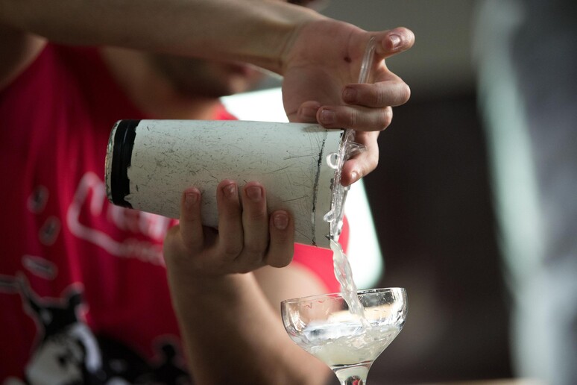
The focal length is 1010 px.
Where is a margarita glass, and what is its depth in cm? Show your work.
Position in the image: (347, 329)
Opposite edges: (287, 332), (403, 324)
Size in the image = sqrt((403 - 287)^2 + (332 - 324)^2) = 116 px
True size: about 8.7 cm
Depth = focal length * true size / size in the image = 1010 * 8.7 / 116 = 75.8 cm
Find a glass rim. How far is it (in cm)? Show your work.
Position in the image: (340, 295)
Opposite edges: (280, 302), (405, 289)
Size in the image = sqrt((405 - 280)^2 + (302 - 289)^2) = 126 px
True size: about 9.5 cm
Depth = focal length * true size / size in the image = 1010 * 9.5 / 126 = 76.2 cm
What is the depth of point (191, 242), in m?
0.794
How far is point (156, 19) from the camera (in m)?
0.851
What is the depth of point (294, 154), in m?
0.749
